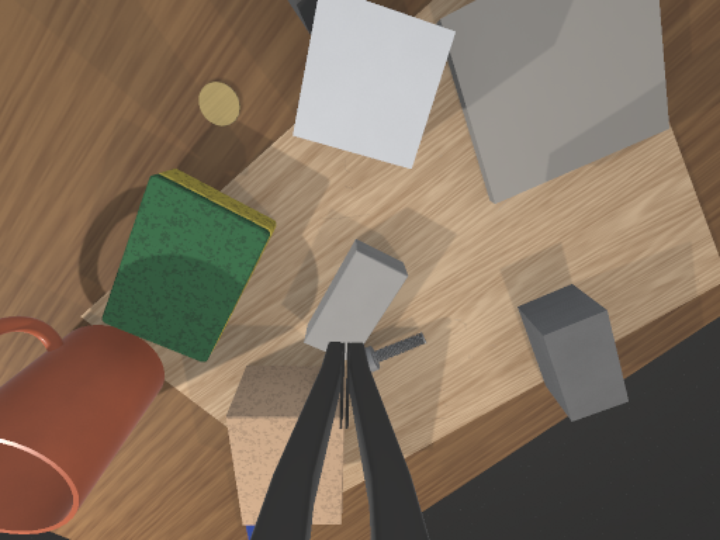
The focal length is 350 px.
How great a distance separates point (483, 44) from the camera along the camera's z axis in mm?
189

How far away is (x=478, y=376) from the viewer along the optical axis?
294 millimetres

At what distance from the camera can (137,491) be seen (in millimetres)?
341

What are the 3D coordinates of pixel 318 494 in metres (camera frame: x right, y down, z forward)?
(-0.032, 0.172, 0.267)

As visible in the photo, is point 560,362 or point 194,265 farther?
point 560,362

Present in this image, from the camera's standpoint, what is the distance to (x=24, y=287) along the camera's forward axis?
0.250 metres

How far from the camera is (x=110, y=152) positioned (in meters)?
0.216

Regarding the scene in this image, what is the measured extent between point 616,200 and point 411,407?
0.222 m

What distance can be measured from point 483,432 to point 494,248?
184 millimetres

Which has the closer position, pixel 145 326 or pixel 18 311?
pixel 145 326

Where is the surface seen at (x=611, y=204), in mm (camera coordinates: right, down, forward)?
(171, -44, 237)

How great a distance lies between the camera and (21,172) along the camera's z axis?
21.9cm

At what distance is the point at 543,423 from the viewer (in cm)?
32.2

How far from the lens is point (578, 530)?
168.6cm

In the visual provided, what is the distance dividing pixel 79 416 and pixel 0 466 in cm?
7.7

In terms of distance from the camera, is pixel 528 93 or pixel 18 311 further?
pixel 18 311

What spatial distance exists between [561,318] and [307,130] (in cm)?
20.4
